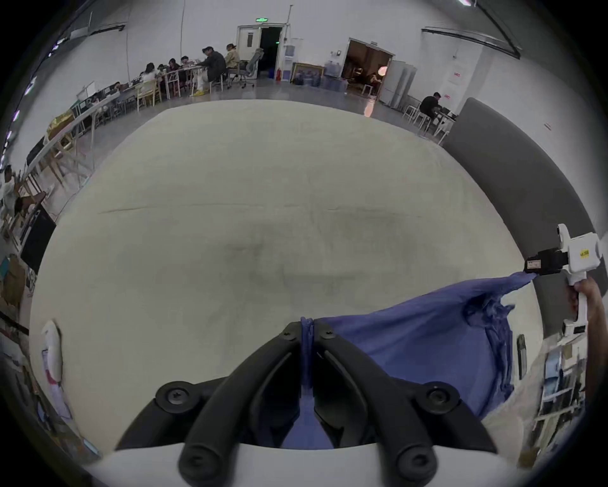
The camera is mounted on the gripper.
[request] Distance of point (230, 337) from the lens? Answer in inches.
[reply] 7.7 inches
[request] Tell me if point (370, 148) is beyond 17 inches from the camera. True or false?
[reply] true
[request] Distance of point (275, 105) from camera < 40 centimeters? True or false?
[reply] false
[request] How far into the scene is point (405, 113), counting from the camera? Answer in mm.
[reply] 4273 millimeters
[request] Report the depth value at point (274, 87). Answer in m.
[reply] 3.407 meters
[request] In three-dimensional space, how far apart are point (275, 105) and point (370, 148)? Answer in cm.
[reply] 55.3 centimeters
